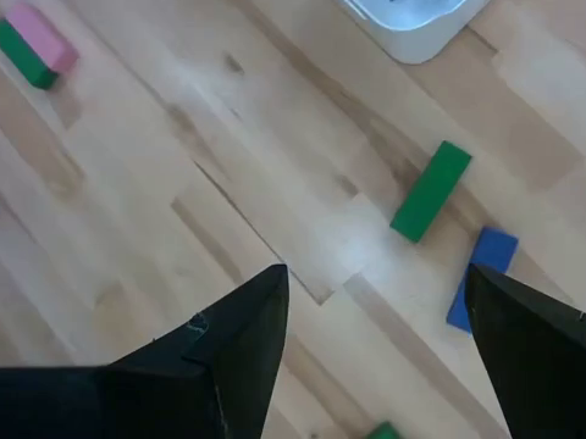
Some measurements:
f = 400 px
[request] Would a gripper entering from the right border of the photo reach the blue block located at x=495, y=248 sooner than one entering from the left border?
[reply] yes
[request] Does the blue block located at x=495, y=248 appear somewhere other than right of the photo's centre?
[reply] no
